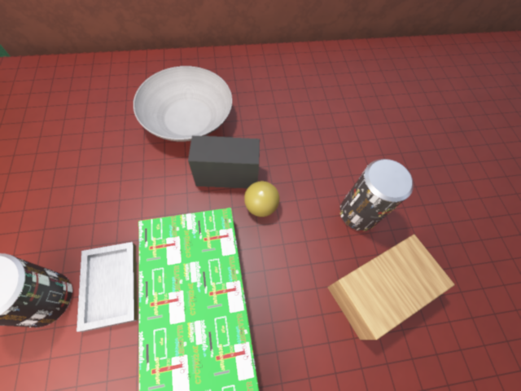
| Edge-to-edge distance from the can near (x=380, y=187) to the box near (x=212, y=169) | 5.7 inches |
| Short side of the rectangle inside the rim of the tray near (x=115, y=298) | 2.2 inches |
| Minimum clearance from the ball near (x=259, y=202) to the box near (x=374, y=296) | 5.4 inches |
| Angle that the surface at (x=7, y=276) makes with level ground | 0 degrees |
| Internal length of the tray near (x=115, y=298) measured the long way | 3.7 inches |
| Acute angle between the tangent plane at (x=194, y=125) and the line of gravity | 90 degrees |
